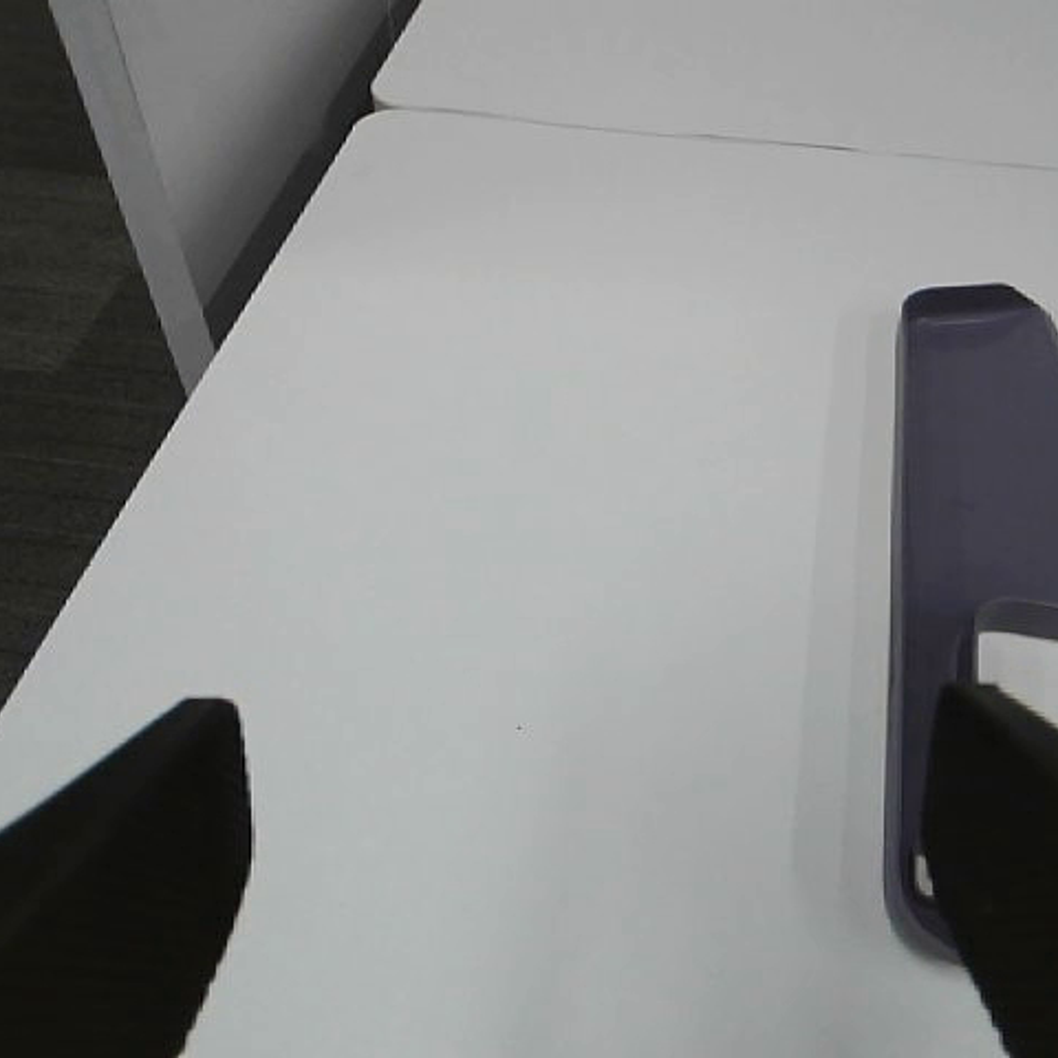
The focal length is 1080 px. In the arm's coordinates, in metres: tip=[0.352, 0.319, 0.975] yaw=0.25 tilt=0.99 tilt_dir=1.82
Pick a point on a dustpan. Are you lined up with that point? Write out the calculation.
Dustpan: pixel (995, 472)
Where the gripper would land, going straight down: below the image
Error right in the image ≈ 0.207 m
Error up in the image ≈ 0.266 m
Image right, in the arm's axes = (cos(yaw), sin(yaw)) = (cos(0.25), sin(0.25)) = (0.969, 0.247)
Image up, in the arm's axes = (-sin(yaw), cos(yaw)) = (-0.247, 0.969)
Move = error right × image right + error up × image up = 0.207 × (0.969, 0.247) + 0.266 × (-0.247, 0.969) = (0.135, 0.309) m
Target = tip + move = (0.352, 0.319) + (0.135, 0.309) = (0.487, 0.628) m
Length of the move = √(0.135² + 0.309²) = 0.337 m
Lined up (within 0.02 m)? 0.337 ≥ 0.02, so no
